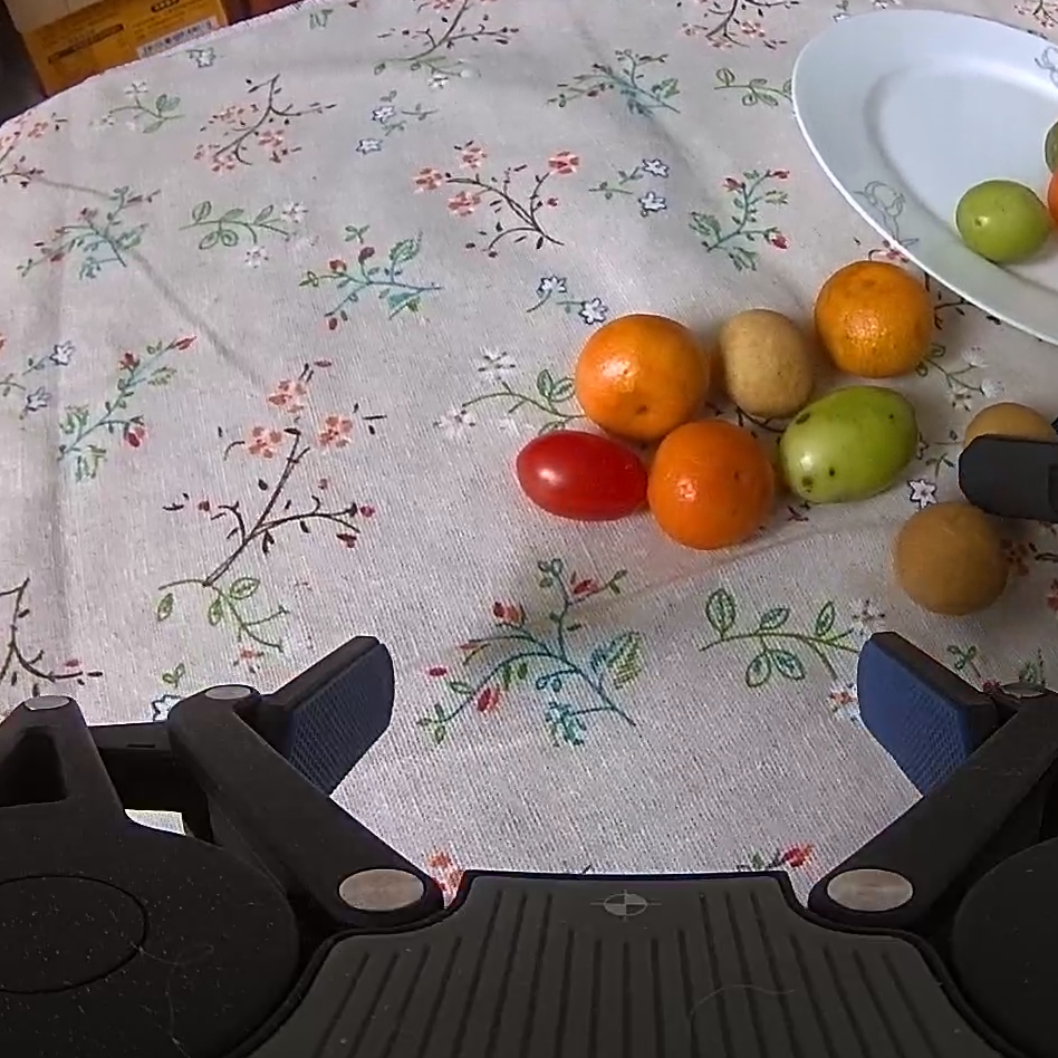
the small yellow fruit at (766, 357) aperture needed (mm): 24
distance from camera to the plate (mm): 300
